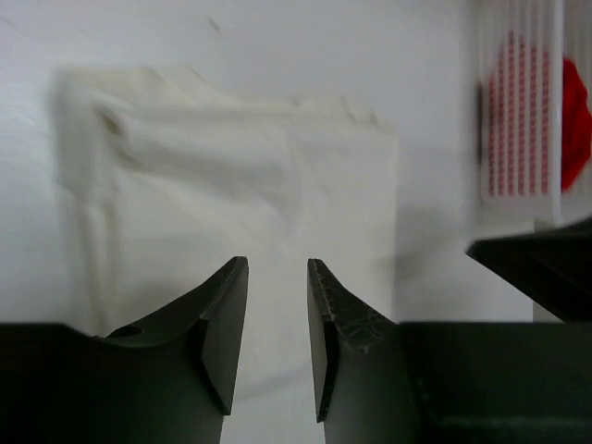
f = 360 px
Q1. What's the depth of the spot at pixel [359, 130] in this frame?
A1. 0.352 metres

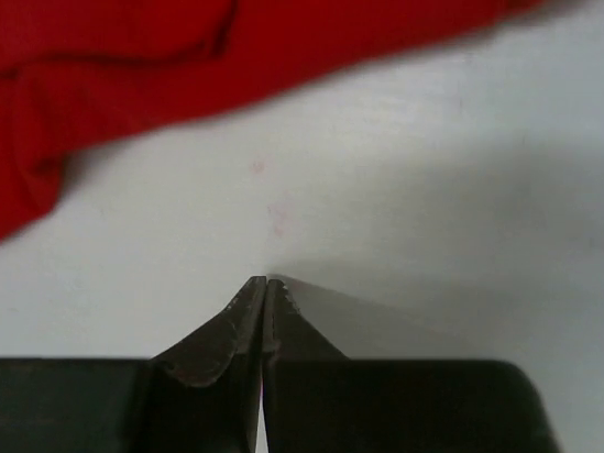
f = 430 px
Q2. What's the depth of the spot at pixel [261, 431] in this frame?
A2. 0.171 metres

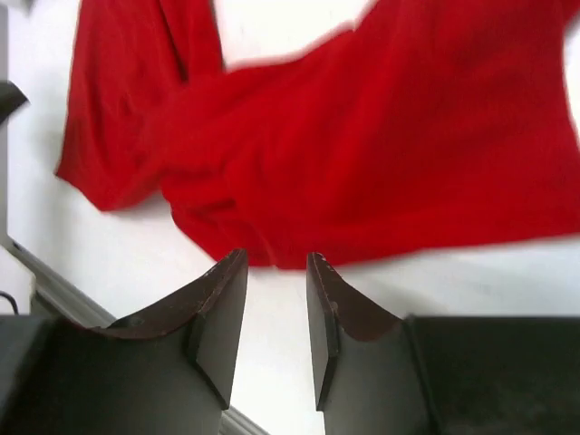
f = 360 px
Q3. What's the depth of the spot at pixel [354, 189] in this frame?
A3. 0.177 metres

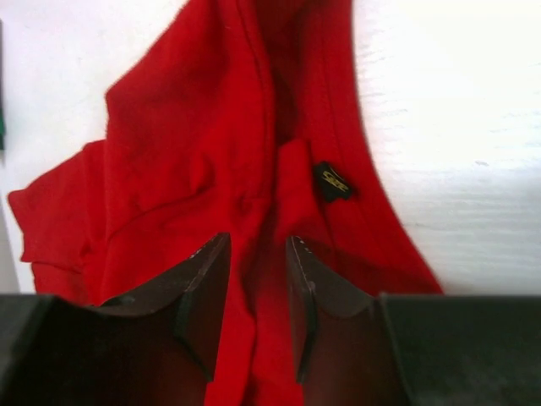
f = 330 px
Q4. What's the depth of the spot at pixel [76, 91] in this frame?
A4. 0.310 metres

